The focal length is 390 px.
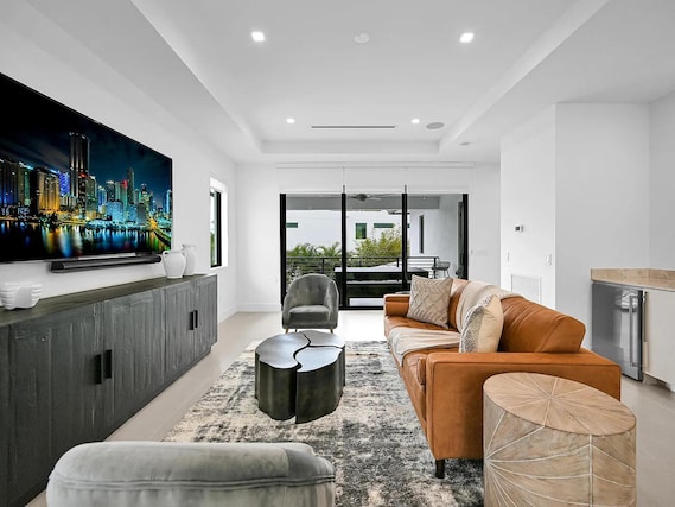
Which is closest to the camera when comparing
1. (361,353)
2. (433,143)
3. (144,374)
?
(144,374)

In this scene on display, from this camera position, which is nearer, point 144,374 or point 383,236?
point 144,374

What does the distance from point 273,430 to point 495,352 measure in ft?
4.80

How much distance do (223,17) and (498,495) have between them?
336 centimetres

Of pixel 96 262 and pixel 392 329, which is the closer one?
pixel 96 262

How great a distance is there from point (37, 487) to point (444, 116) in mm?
5204

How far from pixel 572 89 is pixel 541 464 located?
3.52m

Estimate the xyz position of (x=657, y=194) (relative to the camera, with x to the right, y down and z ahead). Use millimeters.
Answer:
(3249, -601, 3918)

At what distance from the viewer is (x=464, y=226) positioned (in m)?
7.23

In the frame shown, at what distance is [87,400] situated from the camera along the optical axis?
226cm

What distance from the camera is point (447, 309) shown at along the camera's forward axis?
12.2 ft

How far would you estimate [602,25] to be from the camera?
2589 millimetres

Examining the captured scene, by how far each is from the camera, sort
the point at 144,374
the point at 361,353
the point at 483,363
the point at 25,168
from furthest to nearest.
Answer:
the point at 361,353 → the point at 144,374 → the point at 25,168 → the point at 483,363

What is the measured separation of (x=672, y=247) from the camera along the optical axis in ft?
12.4

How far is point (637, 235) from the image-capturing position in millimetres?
4031

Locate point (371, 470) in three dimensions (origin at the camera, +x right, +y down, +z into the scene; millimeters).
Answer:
(183, 1151, 2068)

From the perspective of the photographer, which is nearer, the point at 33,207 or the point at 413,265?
the point at 33,207

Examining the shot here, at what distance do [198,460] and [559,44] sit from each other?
136 inches

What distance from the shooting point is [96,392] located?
7.68 feet

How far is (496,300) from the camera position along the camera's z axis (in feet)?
7.65

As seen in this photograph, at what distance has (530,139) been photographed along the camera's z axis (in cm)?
463

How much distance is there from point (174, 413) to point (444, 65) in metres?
3.73

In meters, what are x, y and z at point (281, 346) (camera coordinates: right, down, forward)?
(-0.44, 0.73, 3.08)
